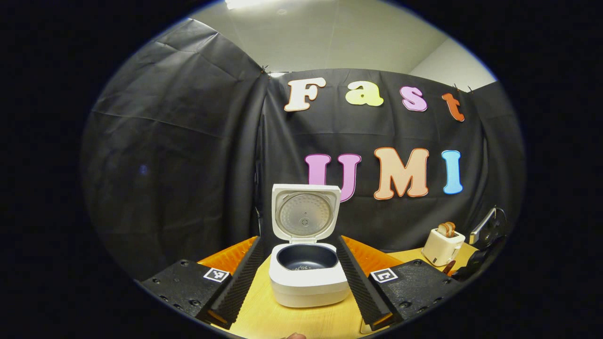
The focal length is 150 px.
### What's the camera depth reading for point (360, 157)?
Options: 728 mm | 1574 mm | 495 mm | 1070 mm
728 mm

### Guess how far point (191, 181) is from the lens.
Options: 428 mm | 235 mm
428 mm

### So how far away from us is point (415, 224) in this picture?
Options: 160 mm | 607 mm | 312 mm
607 mm

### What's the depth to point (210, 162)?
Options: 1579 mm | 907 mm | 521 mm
521 mm

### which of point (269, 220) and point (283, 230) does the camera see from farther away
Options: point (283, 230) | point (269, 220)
point (269, 220)

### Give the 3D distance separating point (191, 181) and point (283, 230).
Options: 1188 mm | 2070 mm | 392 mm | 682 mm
392 mm

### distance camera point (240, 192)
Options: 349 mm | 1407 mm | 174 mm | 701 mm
701 mm

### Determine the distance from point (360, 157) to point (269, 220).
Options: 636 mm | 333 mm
636 mm

